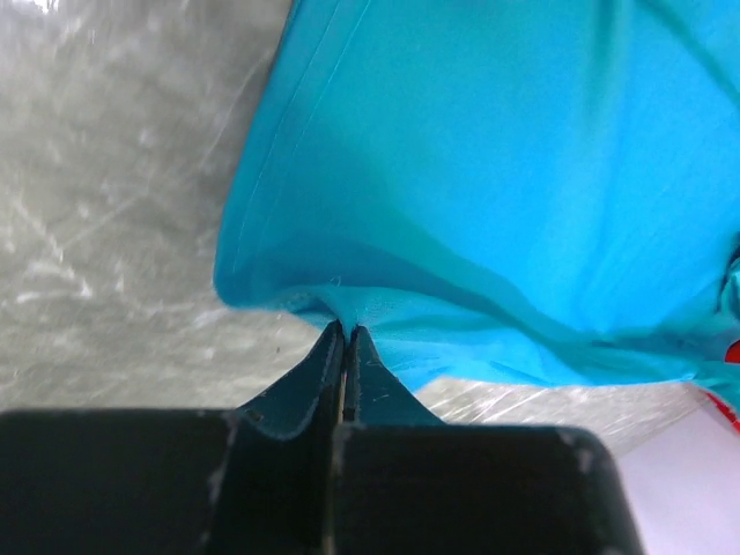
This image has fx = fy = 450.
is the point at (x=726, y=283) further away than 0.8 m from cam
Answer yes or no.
no
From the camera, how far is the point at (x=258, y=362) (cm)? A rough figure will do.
It's 24 cm away.
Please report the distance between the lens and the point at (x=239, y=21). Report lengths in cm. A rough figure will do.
It's about 13 cm away.
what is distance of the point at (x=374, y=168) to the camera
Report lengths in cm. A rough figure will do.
Maybe 18 cm.
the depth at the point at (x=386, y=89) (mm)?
Its depth is about 155 mm.
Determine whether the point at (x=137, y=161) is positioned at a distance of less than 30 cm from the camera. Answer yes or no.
yes
